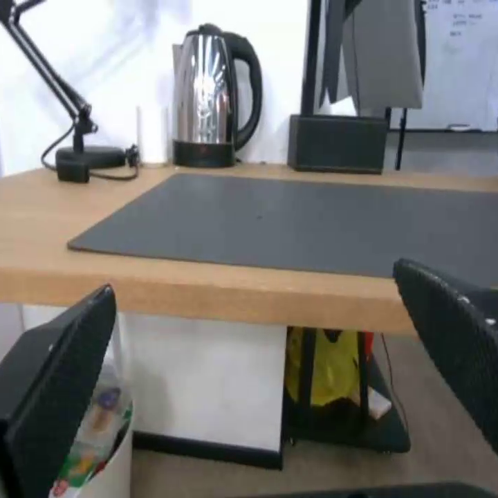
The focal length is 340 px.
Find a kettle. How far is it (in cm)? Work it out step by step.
Position in the image: (207, 137)
Opposite edges: (174, 95), (261, 96)
Apparent size = √((261 − 174)² + (96 − 95)²) = 87 px
True size ≈ 20.3 cm
Depth = focal length × true size ÷ apparent size = 340 × 20.3 ÷ 87 = 79.3 cm
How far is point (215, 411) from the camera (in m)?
1.158
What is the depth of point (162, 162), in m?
0.733
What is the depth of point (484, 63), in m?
2.371
